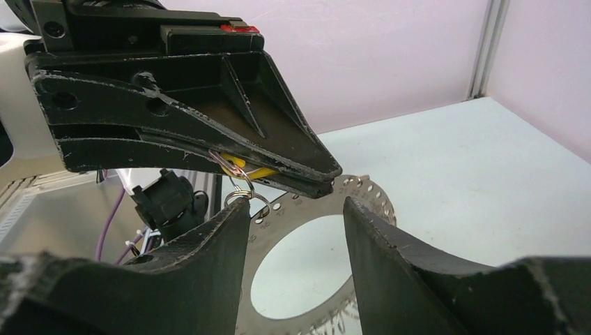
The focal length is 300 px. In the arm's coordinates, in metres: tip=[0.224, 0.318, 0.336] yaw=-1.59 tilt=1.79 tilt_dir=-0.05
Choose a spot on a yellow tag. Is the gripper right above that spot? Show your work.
Yellow tag: at (261, 172)
Where the gripper would land: (296, 203)
Offset right in the picture ≈ -0.012 m
Offset up in the picture ≈ -0.003 m
Picture right, in the arm's axes = (cos(yaw), sin(yaw)) = (cos(-1.59), sin(-1.59)) = (-0.019, -1.000)
Picture up, in the arm's axes = (-sin(yaw), cos(yaw)) = (1.000, -0.019)
Move = offset right * picture right + offset up * picture up = -0.012 * (-0.019, -1.000) + (-0.003) * (1.000, -0.019) = (-0.003, 0.012) m
Goal = tip + move = (0.224, 0.318) + (-0.003, 0.012) = (0.221, 0.330) m
Distance to move = sqrt((-0.003)^2 + 0.012^2) = 0.012 m
Lined up (within 0.02 m)? 0.012 < 0.02, so yes
